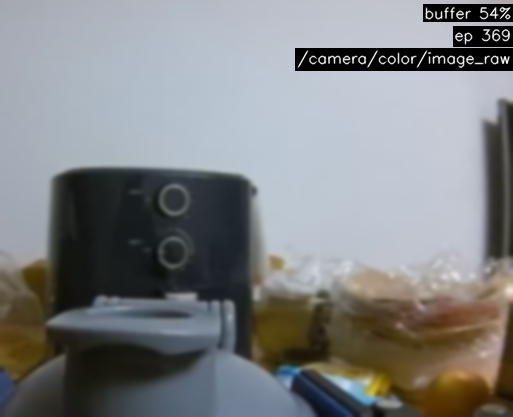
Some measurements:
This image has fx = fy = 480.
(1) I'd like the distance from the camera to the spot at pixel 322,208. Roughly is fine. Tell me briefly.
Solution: 114 centimetres, roughly.
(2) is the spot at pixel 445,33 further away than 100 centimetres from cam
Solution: yes
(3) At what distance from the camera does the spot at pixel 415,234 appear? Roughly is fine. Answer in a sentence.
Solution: It's roughly 127 centimetres from the lens.
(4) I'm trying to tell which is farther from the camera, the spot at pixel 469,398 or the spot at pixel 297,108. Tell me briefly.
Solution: Looks like the spot at pixel 297,108.
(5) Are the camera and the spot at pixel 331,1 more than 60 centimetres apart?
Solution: yes
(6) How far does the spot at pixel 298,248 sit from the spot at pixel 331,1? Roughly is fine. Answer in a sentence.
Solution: That's roughly 64 centimetres.
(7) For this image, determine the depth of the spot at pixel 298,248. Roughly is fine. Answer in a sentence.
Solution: It's roughly 111 centimetres from the lens.
